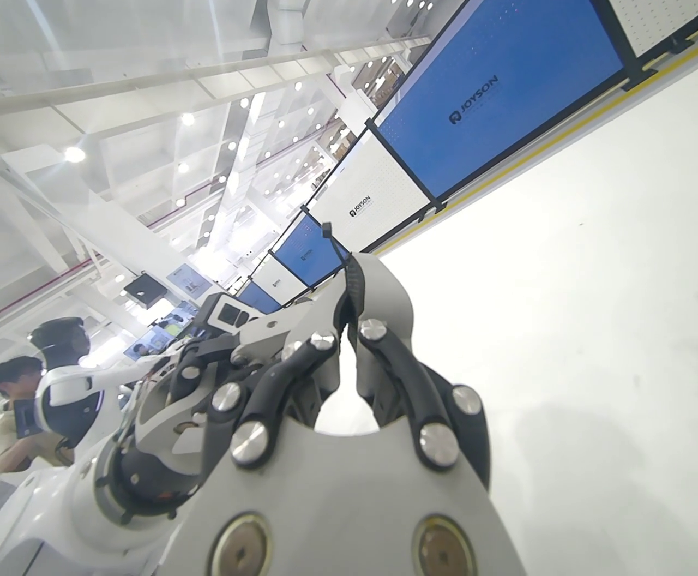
**Compute the depth of the point at (237, 54) in camera coordinates. Answer in inches. Answer in a sentence.**
The picture puts the point at (237, 54) at a depth of 226 inches.

**Compute the depth of the point at (532, 333) in camera coordinates. Answer in inches. Answer in a sentence.**
The picture puts the point at (532, 333) at a depth of 8 inches.

**Compute the depth of the point at (101, 410) in camera coordinates. Answer in inches. Answer in a sentence.**
The picture puts the point at (101, 410) at a depth of 46 inches.

**Compute the depth of the point at (375, 340) in camera coordinates. Answer in inches. Answer in a sentence.**
The picture puts the point at (375, 340) at a depth of 3 inches.

